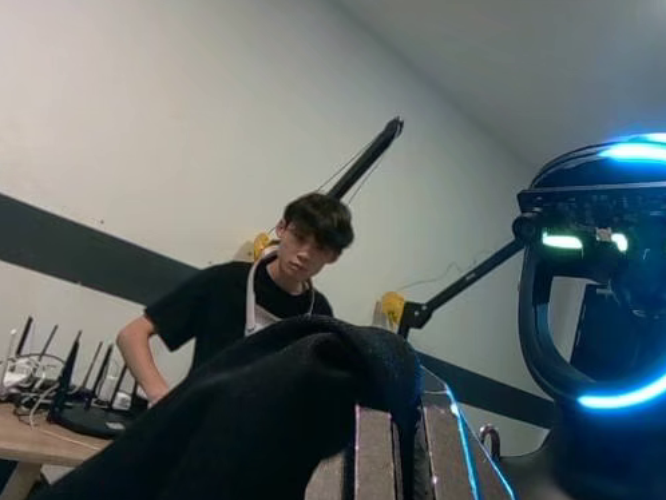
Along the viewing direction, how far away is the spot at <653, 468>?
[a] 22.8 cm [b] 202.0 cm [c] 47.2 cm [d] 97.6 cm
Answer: a
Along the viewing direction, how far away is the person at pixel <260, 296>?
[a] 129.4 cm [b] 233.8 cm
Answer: a
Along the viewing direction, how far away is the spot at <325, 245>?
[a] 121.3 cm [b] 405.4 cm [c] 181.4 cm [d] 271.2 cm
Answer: a
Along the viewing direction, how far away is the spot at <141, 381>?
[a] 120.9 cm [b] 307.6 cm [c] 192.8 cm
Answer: a
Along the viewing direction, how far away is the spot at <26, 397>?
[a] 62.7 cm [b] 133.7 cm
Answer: b
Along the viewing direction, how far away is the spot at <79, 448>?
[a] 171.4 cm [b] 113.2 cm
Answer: b
